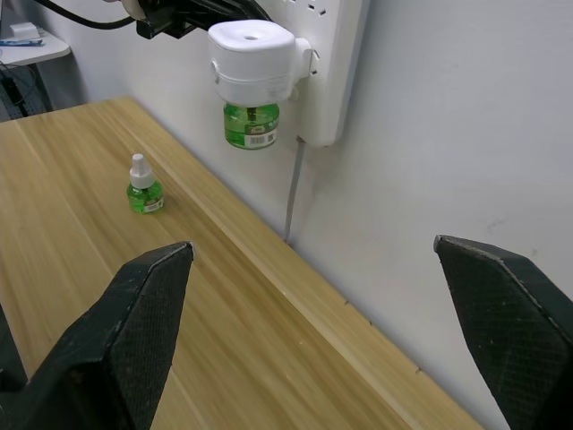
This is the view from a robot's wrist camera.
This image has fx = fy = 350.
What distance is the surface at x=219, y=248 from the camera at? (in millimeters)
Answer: The camera is 443 millimeters from the surface at x=219, y=248.
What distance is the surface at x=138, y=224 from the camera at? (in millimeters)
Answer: The camera is 464 millimeters from the surface at x=138, y=224.
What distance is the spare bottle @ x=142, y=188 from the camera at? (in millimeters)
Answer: The camera is 452 millimeters from the spare bottle @ x=142, y=188.
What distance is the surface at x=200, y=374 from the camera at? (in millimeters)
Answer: The camera is 335 millimeters from the surface at x=200, y=374.
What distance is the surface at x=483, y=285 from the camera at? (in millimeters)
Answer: The camera is 79 millimeters from the surface at x=483, y=285.
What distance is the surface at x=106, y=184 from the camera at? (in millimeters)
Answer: The camera is 517 millimeters from the surface at x=106, y=184.
